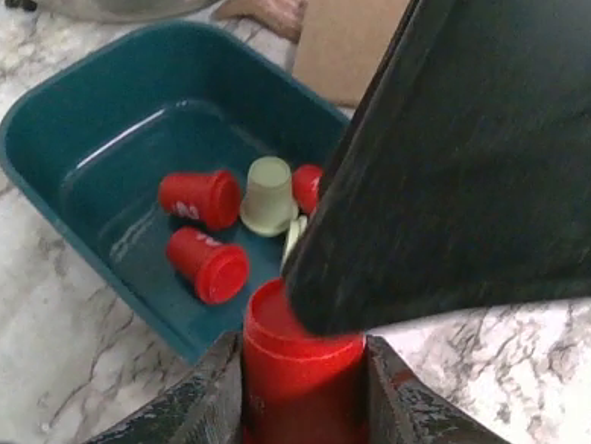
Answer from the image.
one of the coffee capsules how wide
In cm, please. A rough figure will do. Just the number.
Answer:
3
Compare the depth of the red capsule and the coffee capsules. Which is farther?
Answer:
coffee capsules
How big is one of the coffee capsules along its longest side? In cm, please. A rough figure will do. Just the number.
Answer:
5
